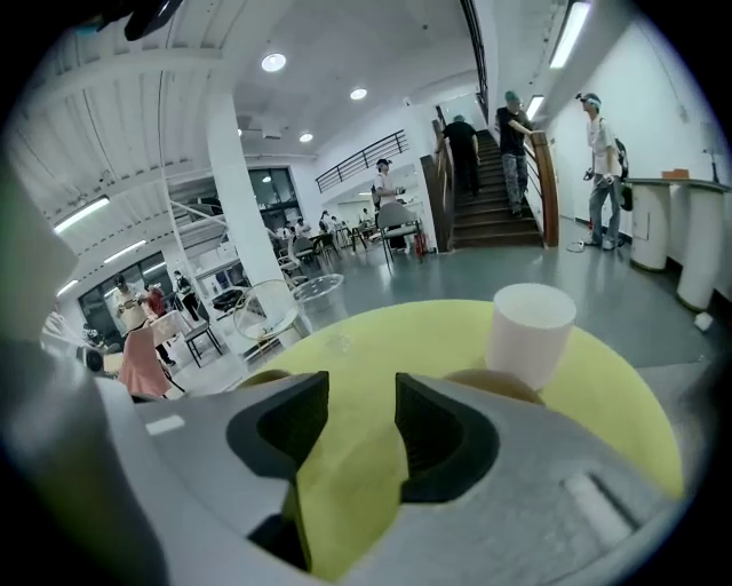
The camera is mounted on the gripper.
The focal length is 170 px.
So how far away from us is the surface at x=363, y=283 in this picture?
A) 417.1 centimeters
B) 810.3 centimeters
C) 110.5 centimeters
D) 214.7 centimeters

D) 214.7 centimeters

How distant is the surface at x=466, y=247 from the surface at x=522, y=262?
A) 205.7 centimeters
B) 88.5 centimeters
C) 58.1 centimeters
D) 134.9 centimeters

B) 88.5 centimeters

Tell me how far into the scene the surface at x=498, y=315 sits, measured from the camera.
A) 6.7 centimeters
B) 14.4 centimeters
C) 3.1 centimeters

B) 14.4 centimeters

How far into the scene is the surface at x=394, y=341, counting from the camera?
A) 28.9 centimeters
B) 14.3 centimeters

A) 28.9 centimeters

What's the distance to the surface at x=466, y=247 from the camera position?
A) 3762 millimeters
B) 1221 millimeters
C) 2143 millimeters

C) 2143 millimeters

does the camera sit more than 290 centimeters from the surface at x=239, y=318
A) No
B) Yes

A) No

